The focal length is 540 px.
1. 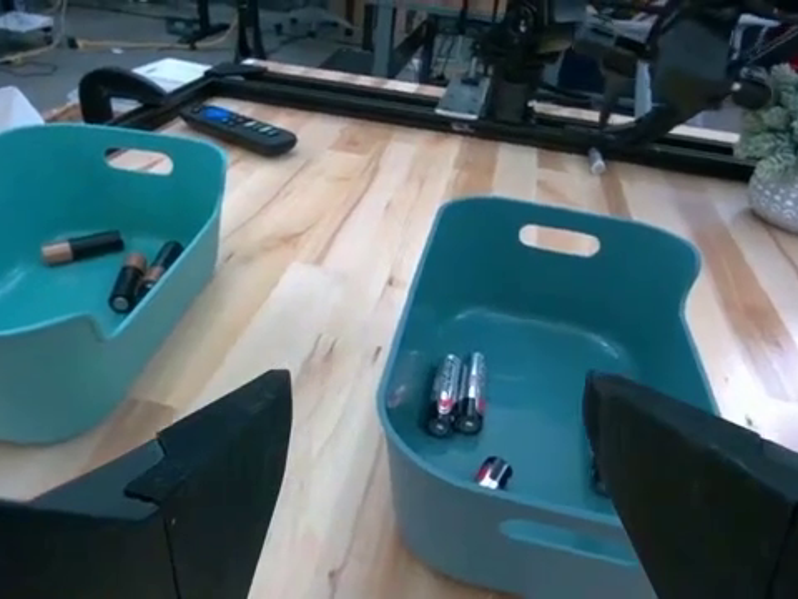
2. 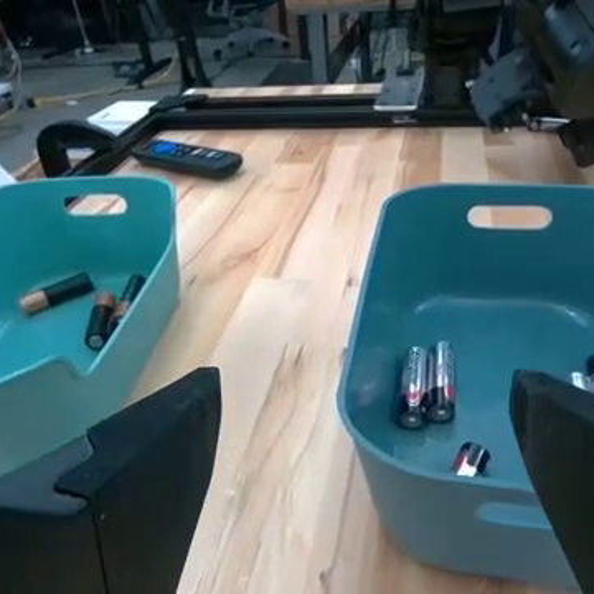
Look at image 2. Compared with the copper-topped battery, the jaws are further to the right in the image.
